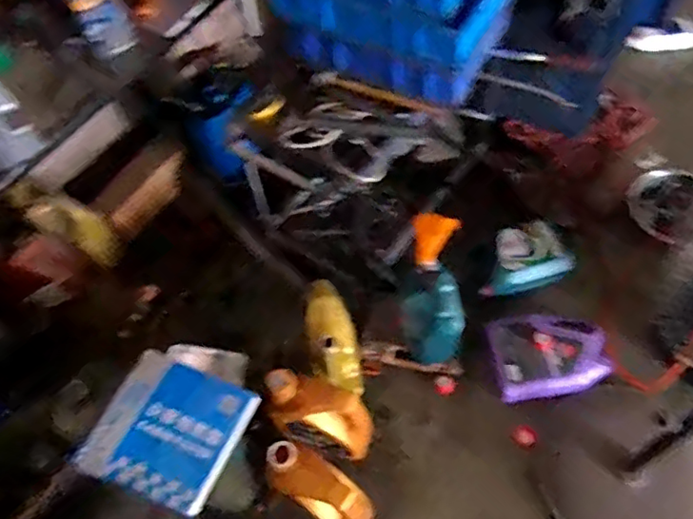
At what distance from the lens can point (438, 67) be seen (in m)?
1.137

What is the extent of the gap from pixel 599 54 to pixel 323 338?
958mm

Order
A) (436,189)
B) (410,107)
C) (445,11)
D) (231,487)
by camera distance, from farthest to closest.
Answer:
1. (436,189)
2. (231,487)
3. (410,107)
4. (445,11)

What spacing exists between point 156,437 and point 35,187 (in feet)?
3.156

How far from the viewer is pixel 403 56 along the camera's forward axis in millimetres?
1158

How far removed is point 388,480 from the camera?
1426mm

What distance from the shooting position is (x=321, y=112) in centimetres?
127.5

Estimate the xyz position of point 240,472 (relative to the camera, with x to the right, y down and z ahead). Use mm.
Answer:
(-249, 503, 1394)

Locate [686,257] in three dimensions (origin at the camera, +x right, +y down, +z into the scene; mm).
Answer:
(931, -6, 1561)

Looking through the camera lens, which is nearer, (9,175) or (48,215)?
(9,175)

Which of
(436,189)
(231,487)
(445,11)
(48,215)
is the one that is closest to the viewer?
(445,11)

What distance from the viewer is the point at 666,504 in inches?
48.37

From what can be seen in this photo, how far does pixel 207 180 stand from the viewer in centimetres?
184.3

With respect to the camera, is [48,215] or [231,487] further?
[48,215]

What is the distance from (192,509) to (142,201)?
992 mm

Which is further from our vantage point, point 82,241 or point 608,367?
point 82,241

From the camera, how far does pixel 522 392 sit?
1.389 meters

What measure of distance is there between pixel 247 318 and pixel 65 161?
2.298 ft

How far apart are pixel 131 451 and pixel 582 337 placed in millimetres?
1054

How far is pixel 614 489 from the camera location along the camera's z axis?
1291 millimetres

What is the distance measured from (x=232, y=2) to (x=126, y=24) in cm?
51.9

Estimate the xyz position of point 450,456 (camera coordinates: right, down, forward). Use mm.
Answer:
(255, 482, 1420)

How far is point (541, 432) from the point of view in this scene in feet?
4.571
